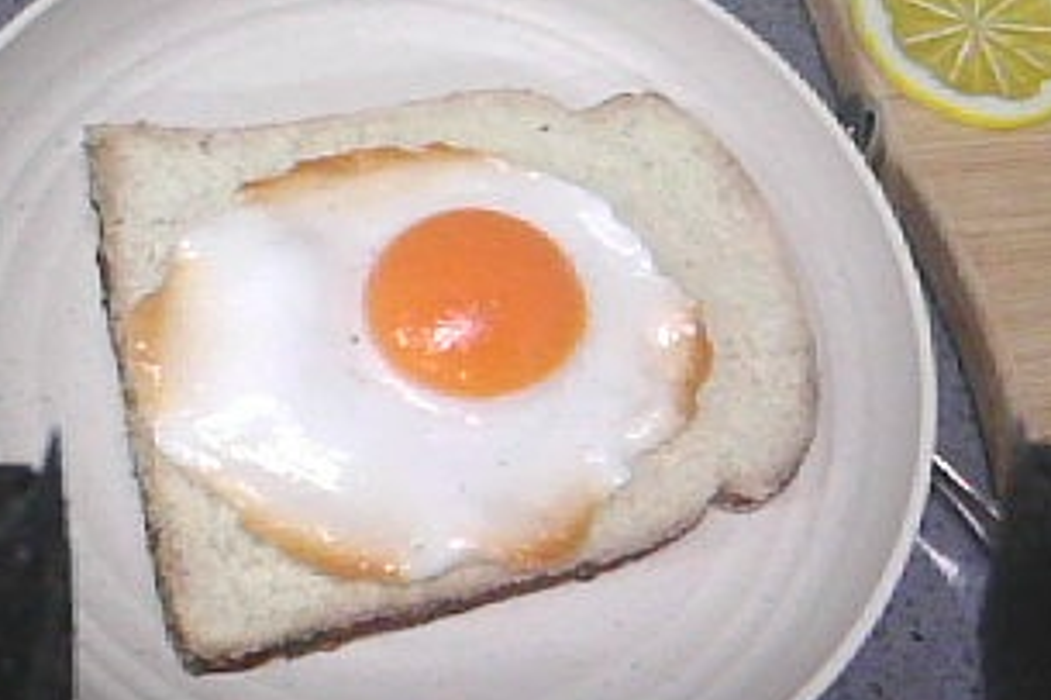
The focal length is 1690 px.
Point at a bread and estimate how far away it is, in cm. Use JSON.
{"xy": [239, 605], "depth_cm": 28.6}
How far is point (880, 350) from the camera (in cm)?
33.7
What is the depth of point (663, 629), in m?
0.312
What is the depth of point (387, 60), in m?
0.369
